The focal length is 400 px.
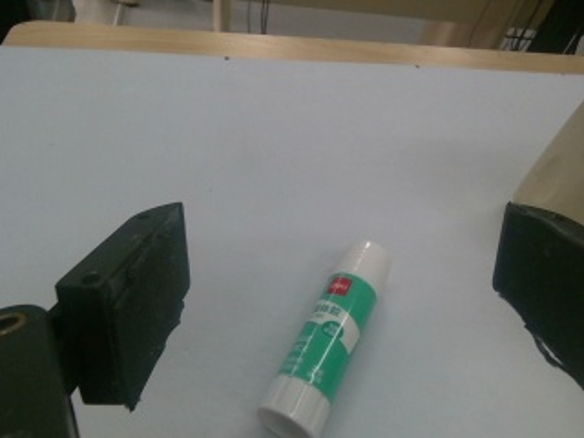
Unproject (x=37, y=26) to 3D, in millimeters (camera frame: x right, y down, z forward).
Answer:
(-255, -193, 397)

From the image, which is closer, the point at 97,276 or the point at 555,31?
the point at 97,276

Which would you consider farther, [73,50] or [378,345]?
[73,50]

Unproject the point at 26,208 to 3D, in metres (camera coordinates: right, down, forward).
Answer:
(-0.143, -0.005, 0.215)

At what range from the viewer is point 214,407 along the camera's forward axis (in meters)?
0.16

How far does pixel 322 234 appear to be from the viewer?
234mm

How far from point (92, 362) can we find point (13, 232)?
0.17 m

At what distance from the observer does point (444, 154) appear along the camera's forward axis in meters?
0.31

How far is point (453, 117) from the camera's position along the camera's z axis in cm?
35.4

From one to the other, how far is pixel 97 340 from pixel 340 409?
0.13 m

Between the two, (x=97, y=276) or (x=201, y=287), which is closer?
(x=97, y=276)

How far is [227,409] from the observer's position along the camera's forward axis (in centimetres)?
16.1

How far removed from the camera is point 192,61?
1.155ft

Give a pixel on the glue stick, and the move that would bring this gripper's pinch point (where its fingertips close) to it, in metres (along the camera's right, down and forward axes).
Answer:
(329, 333), offset (0.003, 0.041, 0.051)

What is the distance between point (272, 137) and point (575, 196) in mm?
191

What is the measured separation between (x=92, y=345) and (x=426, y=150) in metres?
0.29

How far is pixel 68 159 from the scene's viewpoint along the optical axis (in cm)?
24.6

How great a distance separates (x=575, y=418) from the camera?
0.18 m
